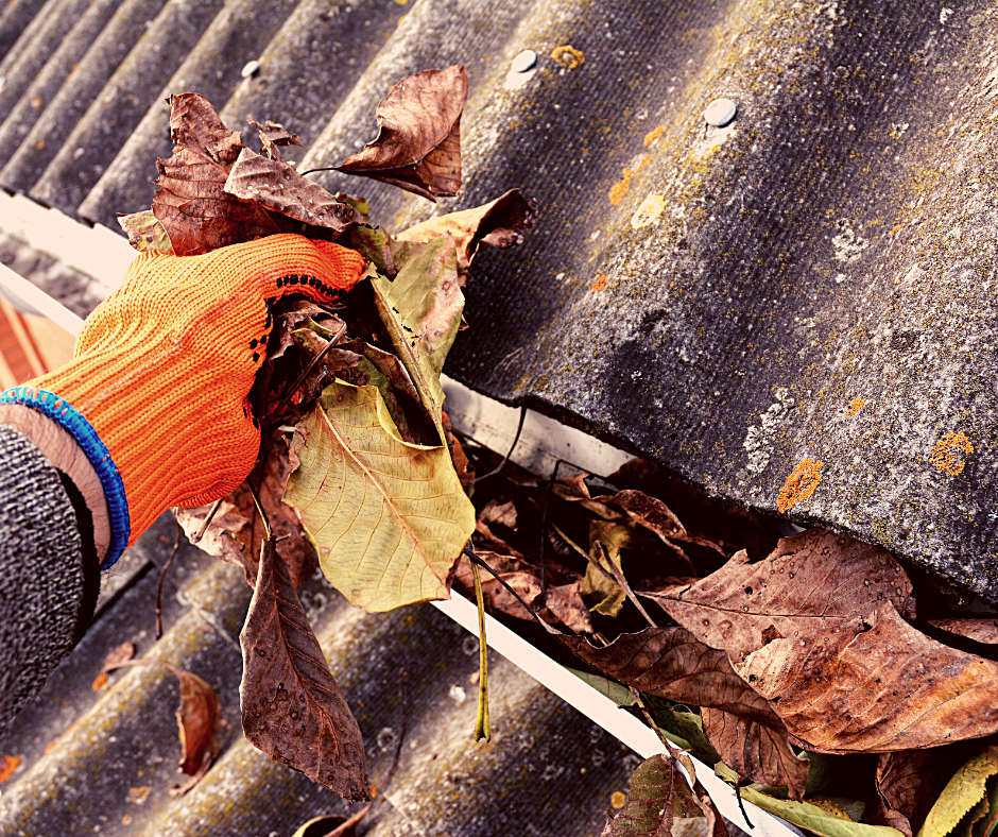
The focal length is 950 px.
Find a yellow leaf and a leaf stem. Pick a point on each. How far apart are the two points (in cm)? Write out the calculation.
Yellow leaf: at (378, 501), depth ≈ 35.7 cm
Leaf stem: at (482, 663), depth ≈ 37.2 cm
Gap in the image plane ≈ 7.5 cm
Depth gap = 37.2 - 35.7 = 1.5 cm
Total distance = √(gap in the image plane² + depth gap²) = √(7.5² + 1.5²) = 7.6 cm
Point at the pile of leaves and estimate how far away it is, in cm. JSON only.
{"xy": [337, 395], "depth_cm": 36.9}
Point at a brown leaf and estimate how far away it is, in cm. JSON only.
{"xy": [789, 593], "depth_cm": 37.5}
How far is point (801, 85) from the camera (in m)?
0.430
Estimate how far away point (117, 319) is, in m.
0.376
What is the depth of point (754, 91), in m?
0.435
